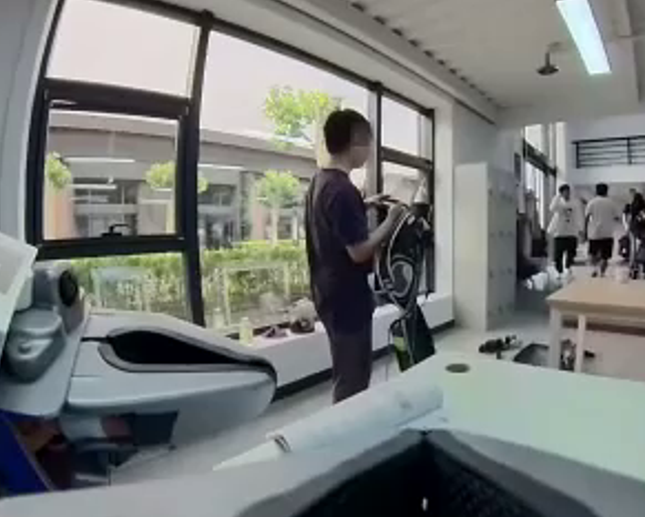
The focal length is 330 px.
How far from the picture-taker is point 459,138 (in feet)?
11.555

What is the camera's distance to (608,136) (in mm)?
3631

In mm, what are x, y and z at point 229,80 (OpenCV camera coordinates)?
(-712, -1244, 2312)

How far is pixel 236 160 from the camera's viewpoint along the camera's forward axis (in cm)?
242.9

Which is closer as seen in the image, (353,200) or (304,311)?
(353,200)

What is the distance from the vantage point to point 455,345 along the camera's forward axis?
2923 millimetres

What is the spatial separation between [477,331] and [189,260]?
2789 mm

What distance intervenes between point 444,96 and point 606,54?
1.786m

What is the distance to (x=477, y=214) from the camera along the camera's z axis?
10.522ft

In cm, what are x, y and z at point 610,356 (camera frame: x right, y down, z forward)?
(246.8, 88.7, 213.3)

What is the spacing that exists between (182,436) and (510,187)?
414.4 centimetres

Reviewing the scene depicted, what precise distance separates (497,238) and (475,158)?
113.5 centimetres

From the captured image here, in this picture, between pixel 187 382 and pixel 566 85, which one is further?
pixel 566 85

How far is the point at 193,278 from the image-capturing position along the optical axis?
2174 mm

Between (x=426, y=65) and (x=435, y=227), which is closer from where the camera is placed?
(x=426, y=65)

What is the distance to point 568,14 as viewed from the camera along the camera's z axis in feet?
4.750

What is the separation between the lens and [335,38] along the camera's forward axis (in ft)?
7.878
